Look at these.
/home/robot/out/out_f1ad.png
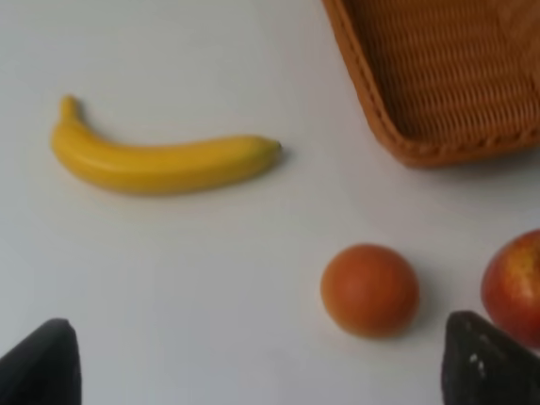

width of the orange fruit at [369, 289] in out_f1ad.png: 6.5 cm.
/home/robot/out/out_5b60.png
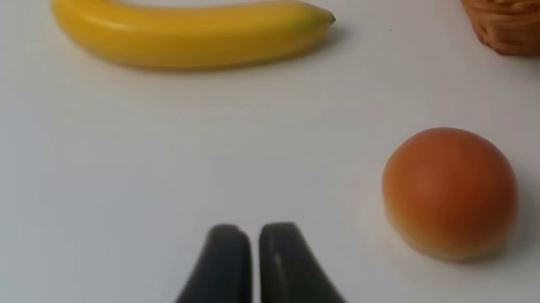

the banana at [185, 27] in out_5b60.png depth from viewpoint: 45.6 cm.
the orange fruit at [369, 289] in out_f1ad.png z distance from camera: 37.2 cm.
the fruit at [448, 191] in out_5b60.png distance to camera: 36.9 cm.
